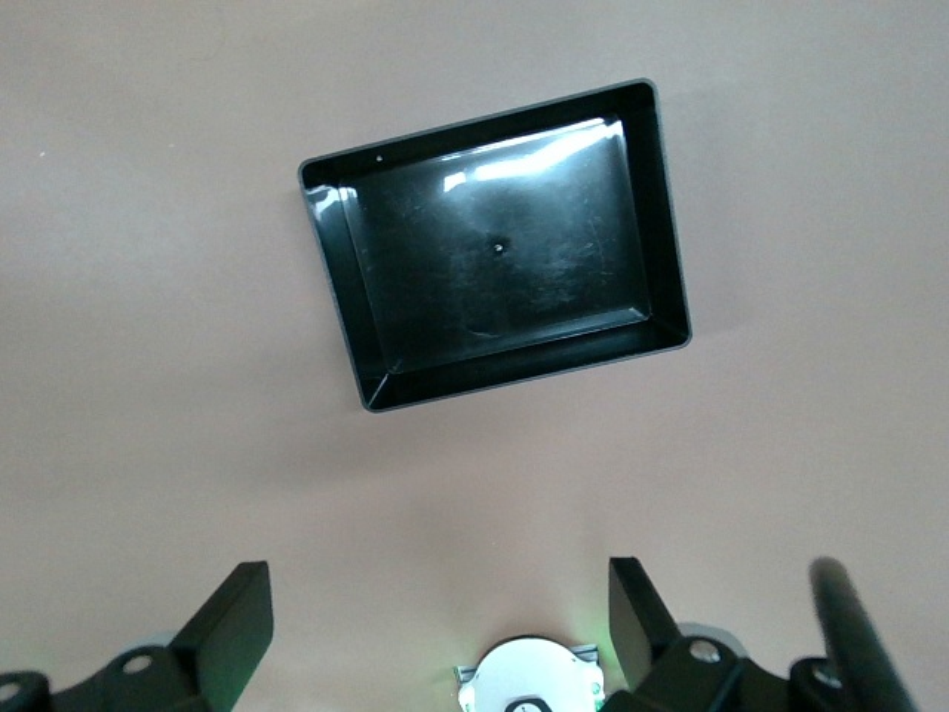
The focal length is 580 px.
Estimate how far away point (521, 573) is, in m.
0.704
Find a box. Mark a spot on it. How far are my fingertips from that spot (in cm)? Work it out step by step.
Where the fingertips would meet: at (440, 567), depth ~ 16.4 cm
Box: at (341, 289), depth ~ 55.4 cm
Ahead = object depth - fingertip depth = 55.4 - 16.4 = 39.0 cm
Right of the fingertips ~ -12.1 cm
Down from the fingertips ~ -12.6 cm
Straight-line distance = sqrt(ahead**2 + right**2 + down**2) = sqrt(39.0**2 + (-12.1)**2 + (-12.6)**2) = 42.7 cm
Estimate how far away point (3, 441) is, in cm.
67.1
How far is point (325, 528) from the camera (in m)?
0.693
